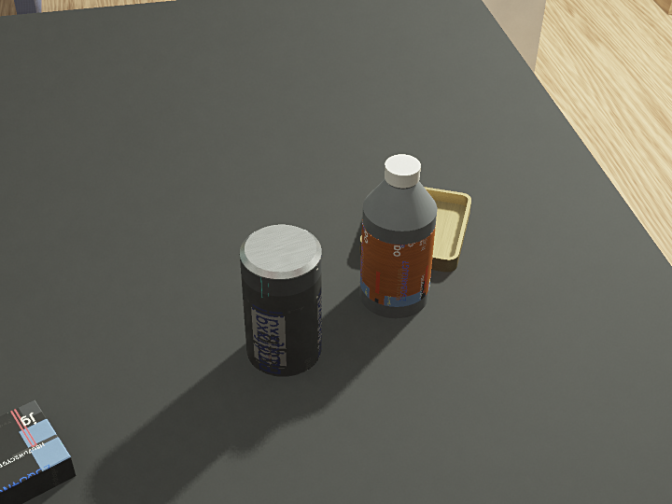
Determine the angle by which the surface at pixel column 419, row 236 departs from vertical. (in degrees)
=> 0°
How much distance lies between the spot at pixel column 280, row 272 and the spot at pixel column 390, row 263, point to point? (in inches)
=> 5.1 inches
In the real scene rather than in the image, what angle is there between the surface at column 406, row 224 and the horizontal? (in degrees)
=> 57°
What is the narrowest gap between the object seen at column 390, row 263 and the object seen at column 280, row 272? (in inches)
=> 2.3 inches
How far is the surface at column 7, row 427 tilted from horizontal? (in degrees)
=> 0°
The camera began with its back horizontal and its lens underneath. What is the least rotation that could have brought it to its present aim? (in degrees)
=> 49°
